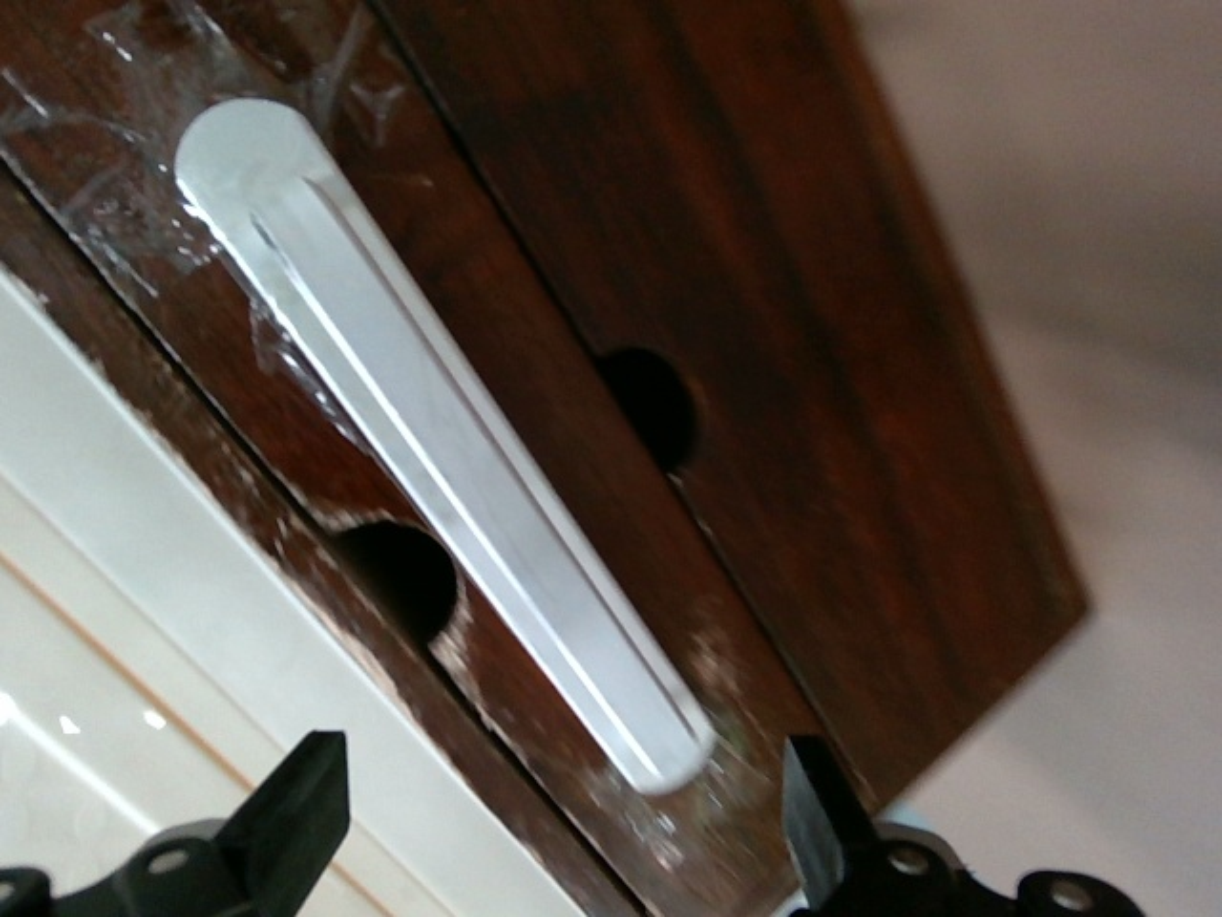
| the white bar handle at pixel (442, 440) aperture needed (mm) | 31 |
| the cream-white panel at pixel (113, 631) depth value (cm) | 18 |
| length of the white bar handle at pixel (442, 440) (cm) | 22 |
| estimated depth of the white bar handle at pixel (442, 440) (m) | 0.18 |
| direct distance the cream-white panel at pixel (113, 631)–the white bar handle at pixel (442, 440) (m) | 0.09 |
